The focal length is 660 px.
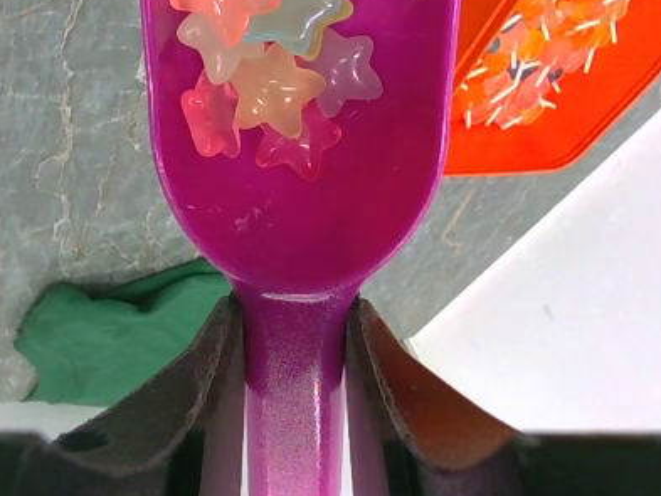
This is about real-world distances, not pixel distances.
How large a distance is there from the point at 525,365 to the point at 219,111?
72.8 cm

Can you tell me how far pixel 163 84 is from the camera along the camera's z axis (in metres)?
0.12

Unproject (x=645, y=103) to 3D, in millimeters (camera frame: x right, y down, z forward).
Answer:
(295, -136, 619)

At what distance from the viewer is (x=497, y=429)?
7.8 cm

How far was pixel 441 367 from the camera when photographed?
87.6 cm

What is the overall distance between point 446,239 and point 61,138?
0.42 meters

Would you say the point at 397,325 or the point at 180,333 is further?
the point at 397,325

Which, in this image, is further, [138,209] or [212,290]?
[212,290]

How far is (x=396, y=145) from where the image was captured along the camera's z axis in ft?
0.40

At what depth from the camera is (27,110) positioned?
0.32m

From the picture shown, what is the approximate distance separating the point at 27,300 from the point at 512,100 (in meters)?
0.38

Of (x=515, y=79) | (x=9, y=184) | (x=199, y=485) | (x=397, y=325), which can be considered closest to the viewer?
(x=199, y=485)

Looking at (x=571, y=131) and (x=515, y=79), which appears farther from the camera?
(x=571, y=131)

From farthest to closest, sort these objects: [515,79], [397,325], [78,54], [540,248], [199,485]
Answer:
[397,325] > [540,248] > [515,79] > [78,54] > [199,485]

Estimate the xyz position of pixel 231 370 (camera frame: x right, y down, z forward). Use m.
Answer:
(-0.016, 0.020, 0.106)

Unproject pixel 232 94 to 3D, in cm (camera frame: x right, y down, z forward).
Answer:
(-1.8, -2.8, 11.9)

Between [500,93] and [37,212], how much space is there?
324mm

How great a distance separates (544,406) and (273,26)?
73.5cm

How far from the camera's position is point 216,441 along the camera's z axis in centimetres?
8.7

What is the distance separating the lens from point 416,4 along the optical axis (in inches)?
4.49

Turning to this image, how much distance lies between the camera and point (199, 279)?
49.2cm

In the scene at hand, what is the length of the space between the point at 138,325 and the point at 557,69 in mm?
359

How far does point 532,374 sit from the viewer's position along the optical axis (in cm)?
77.8
